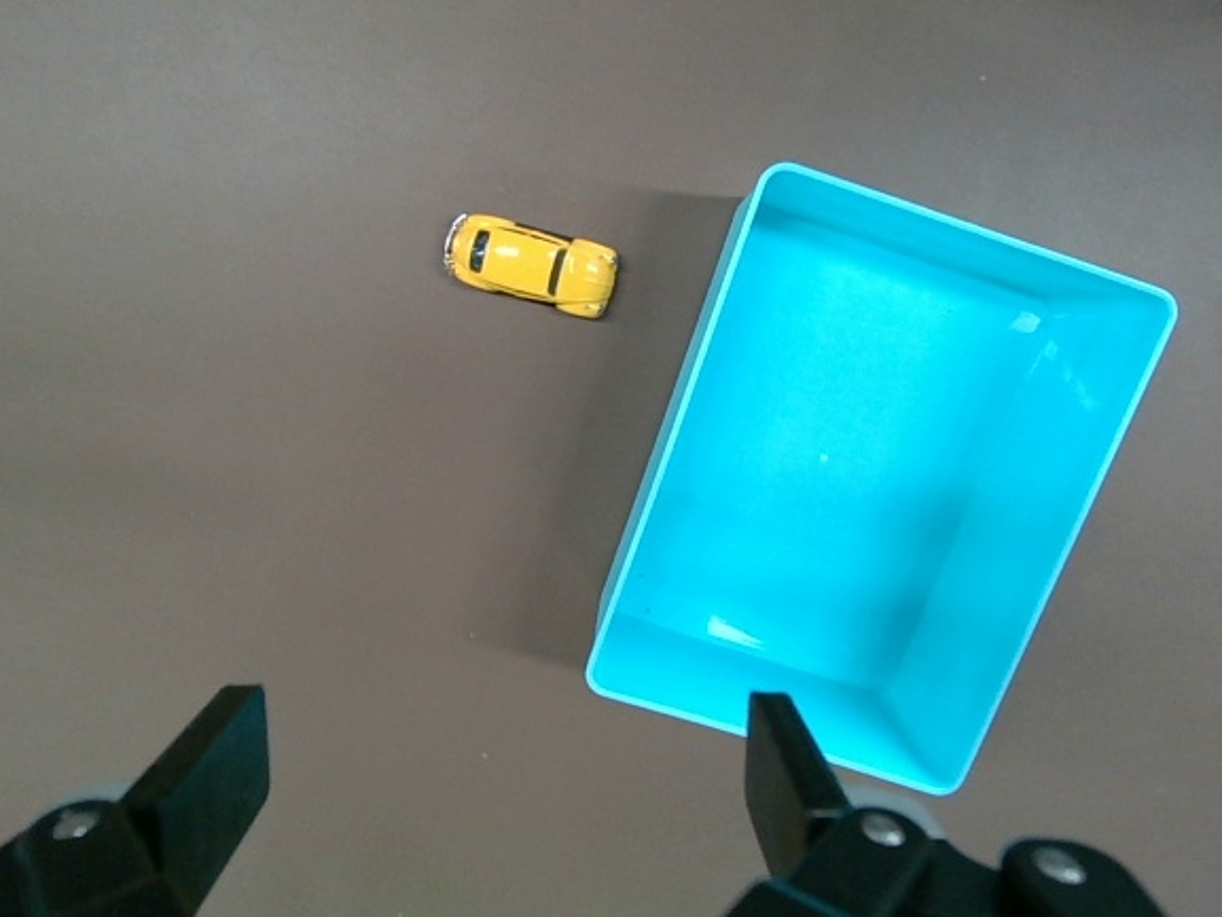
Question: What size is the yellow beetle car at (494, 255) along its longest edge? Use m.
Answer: 0.111 m.

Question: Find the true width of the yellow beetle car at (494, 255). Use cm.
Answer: 4.2 cm.

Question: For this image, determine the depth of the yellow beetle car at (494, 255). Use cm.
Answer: 50.9 cm.

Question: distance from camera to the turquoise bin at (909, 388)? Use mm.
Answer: 549 mm.

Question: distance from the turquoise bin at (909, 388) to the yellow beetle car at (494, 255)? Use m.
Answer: 0.290 m.

